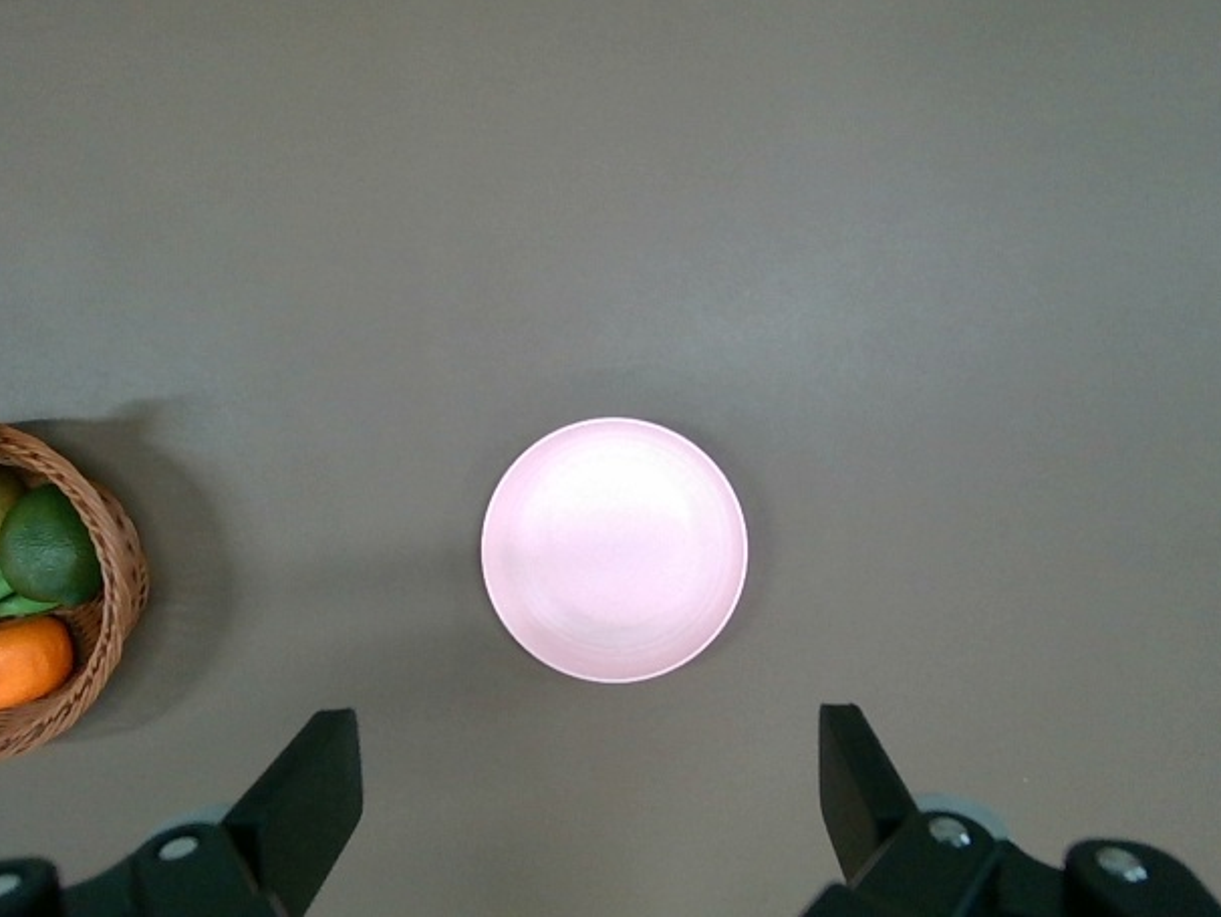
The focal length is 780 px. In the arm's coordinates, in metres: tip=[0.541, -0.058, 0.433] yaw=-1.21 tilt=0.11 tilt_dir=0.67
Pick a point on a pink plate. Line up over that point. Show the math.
Pink plate: pixel (617, 543)
Spot straight below the gripper: (641, 507)
Error right in the picture ≈ -0.018 m
Error up in the picture ≈ -0.027 m
Picture right, in the arm's axes = (cos(yaw), sin(yaw)) = (cos(-1.21), sin(-1.21)) = (0.353, -0.936)
Picture up, in the arm's axes = (-sin(yaw), cos(yaw)) = (0.936, 0.353)
Move = error right × picture right + error up × picture up = -0.018 × (0.353, -0.936) + (-0.027) × (0.936, 0.353) = (-0.032, 0.007) m
New position = tip + move = (0.541, -0.058) + (-0.032, 0.007) = (0.509, -0.051) m
Distance to move = √((-0.032)² + 0.007²) = 0.033 m
Lined up before moving (within 0.02 m)? 0.033 ≥ 0.02, so no
